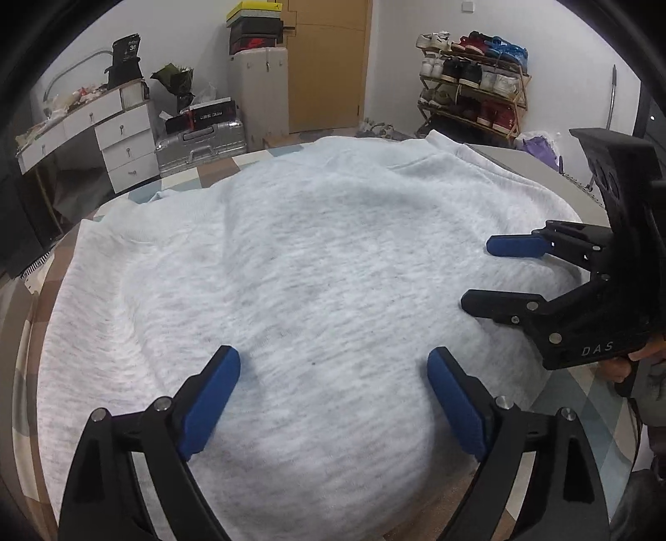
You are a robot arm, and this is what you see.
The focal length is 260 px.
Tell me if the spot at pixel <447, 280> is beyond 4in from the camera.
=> Yes.
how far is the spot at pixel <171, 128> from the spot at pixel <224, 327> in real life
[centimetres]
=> ~134.7cm
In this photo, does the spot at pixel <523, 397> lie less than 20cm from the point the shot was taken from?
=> Yes.
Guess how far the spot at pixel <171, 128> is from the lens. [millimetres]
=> 915mm, roughly.
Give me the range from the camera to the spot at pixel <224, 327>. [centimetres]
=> 12.6cm or so.
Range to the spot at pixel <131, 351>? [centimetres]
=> The depth is 10.8cm.
